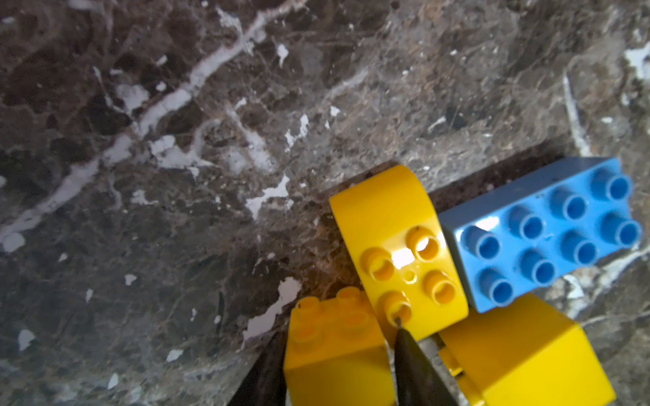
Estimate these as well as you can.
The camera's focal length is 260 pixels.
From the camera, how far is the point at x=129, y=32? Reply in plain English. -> Depth: 9.4 centimetres.
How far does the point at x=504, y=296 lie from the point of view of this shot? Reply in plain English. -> Somewhere near 9.0 centimetres.
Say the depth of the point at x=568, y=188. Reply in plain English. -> Approximately 8.8 centimetres.
